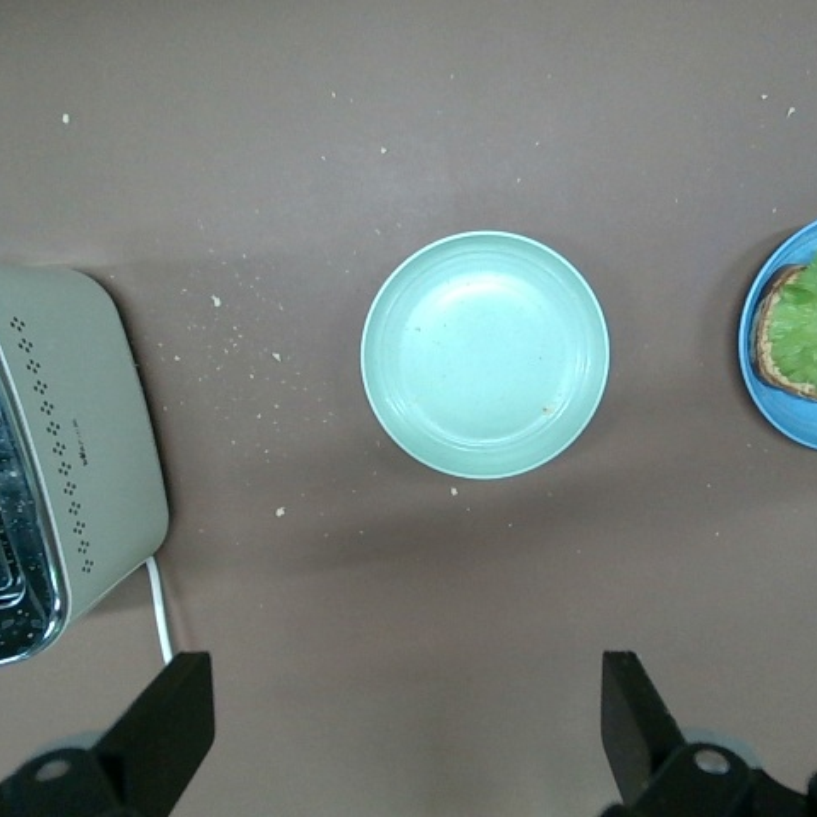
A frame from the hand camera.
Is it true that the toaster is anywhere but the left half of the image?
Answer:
no
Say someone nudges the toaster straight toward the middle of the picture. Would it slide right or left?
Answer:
right
